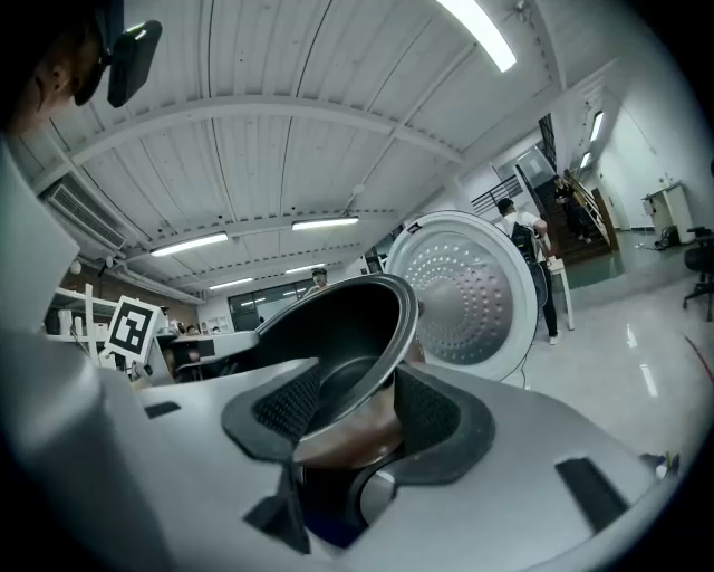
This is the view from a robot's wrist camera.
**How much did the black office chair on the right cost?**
The photo doesn't show what the chair cost, so I can't tell.

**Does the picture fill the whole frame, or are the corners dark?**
The corners are dark, with the scene showing in a rounded fisheye view.

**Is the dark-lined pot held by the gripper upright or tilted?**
It's tilted.

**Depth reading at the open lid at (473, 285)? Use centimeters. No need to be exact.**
20 cm

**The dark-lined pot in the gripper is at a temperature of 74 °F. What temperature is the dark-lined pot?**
74 °F

